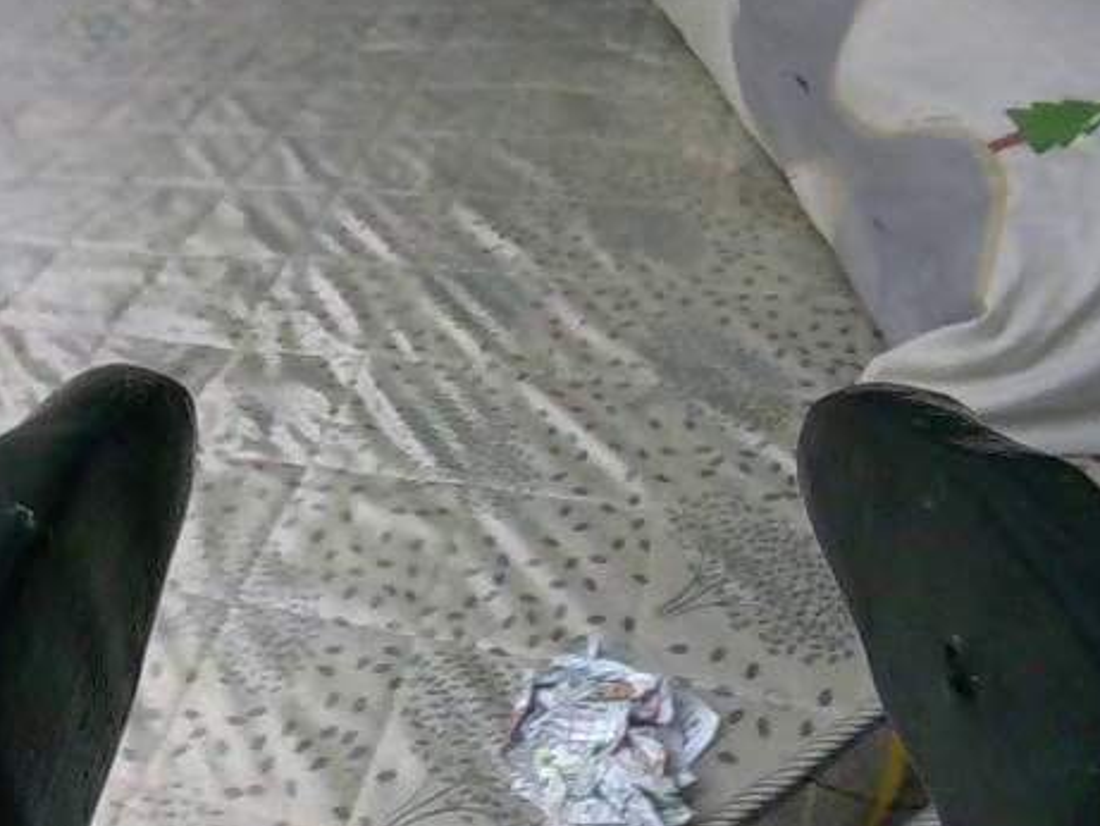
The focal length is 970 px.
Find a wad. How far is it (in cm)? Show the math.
Location: (607, 757)
Opposite edges: (510, 745), (679, 796)
Apparent size = sqrt((679 - 510)**2 + (796 - 745)**2) = 177 px
Physical size ~ 7.2 cm
Depth = focal length * physical size / apparent size = 970 * 7.2 / 177 = 39.5 cm
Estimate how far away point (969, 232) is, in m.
0.50
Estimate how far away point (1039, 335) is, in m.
0.47
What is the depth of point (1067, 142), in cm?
49.5
